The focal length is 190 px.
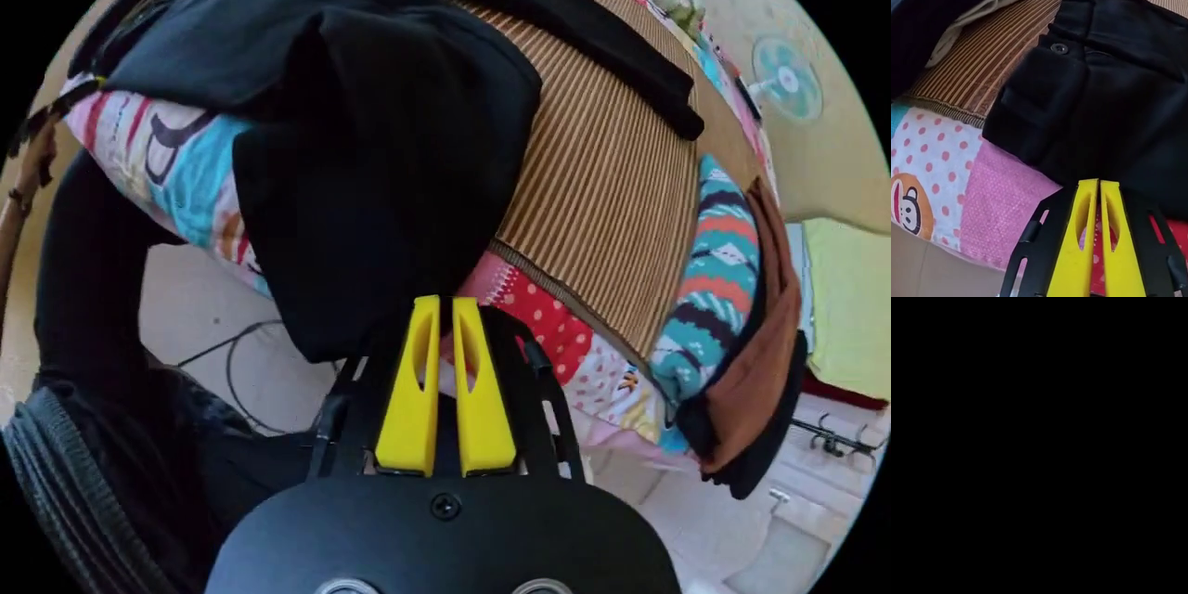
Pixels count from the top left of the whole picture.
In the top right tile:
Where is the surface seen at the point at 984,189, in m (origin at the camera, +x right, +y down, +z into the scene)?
(-0.056, 0.038, 0.191)

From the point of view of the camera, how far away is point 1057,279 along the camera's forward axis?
0.062 m

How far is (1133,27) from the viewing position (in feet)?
0.986

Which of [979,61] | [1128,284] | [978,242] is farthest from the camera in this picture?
[979,61]

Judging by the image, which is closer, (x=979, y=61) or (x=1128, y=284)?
(x=1128, y=284)

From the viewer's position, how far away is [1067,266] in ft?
0.217

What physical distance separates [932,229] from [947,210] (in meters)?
0.028

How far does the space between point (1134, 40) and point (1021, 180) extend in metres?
0.290

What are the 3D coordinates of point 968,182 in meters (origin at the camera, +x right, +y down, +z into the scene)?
(-0.074, 0.031, 0.194)

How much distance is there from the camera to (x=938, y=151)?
0.206m

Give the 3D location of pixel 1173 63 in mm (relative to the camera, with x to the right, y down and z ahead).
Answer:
(204, -152, 256)

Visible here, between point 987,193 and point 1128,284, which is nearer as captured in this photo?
point 1128,284

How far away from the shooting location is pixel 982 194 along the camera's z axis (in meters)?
0.190

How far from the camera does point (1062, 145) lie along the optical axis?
0.190 metres

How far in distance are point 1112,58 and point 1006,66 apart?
15.1 cm

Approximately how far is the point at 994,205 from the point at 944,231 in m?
0.064

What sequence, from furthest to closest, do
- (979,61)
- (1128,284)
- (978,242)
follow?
(979,61)
(978,242)
(1128,284)

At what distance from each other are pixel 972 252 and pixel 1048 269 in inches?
5.90

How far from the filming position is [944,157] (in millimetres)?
203

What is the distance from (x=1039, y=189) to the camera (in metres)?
0.190

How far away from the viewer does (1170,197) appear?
0.170 m

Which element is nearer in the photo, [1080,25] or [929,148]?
[929,148]

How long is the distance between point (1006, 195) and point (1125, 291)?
151 millimetres
